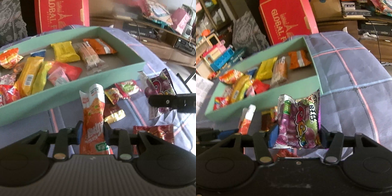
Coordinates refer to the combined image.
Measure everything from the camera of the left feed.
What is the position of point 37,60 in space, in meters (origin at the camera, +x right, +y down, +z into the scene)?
(-0.159, -0.099, 0.254)

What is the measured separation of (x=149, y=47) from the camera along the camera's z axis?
0.947 metres

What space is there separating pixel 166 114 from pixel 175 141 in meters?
0.070

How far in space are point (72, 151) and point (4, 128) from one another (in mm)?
155

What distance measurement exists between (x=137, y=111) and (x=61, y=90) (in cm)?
16.2

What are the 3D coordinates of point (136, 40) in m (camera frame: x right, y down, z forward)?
(0.189, -0.278, 0.474)

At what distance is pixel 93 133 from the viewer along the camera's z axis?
0.439 feet

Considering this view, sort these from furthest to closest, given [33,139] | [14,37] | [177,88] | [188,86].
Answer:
[188,86] > [14,37] > [177,88] > [33,139]

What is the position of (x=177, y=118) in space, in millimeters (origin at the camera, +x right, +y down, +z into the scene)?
(204, 53, 229)

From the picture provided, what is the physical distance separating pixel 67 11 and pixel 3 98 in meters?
0.633

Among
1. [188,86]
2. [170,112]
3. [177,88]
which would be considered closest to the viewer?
[170,112]

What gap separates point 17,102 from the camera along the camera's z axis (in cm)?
15.2

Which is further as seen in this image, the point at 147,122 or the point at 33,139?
the point at 147,122

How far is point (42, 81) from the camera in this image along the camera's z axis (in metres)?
0.222

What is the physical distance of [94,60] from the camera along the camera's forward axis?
26.9cm

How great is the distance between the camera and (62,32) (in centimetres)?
31.4

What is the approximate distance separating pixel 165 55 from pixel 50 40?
1.221 m

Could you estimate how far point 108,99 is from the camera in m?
0.234

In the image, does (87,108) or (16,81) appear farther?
(16,81)

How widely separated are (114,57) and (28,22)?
849 millimetres

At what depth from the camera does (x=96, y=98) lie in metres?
0.160

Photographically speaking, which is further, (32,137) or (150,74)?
(150,74)

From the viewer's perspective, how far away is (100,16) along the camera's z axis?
0.666 metres
